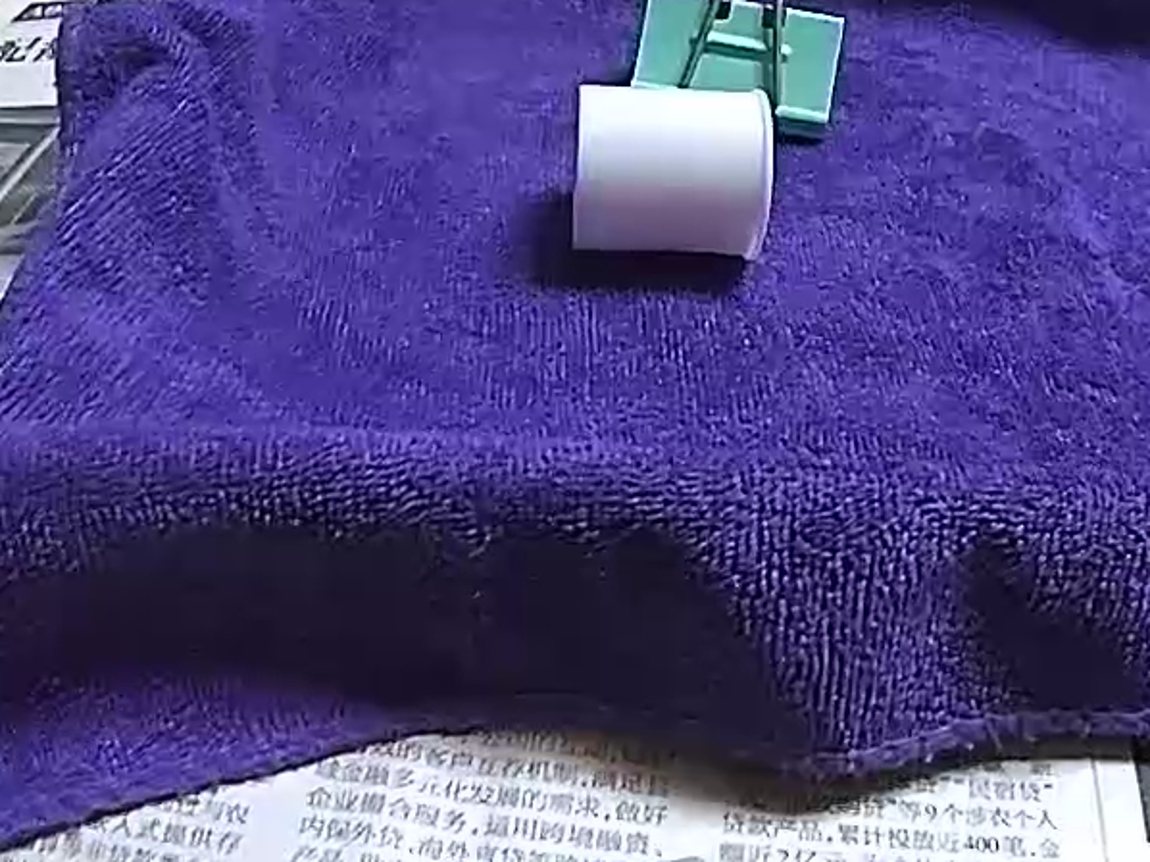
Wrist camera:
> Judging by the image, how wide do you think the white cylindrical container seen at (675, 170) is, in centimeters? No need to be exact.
3 cm
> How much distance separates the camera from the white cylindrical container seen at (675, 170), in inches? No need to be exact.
7 in
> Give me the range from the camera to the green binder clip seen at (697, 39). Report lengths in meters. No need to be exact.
0.22 m
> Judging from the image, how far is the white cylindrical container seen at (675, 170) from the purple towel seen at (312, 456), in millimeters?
87 mm
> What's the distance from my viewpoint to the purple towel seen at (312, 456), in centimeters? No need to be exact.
12 cm
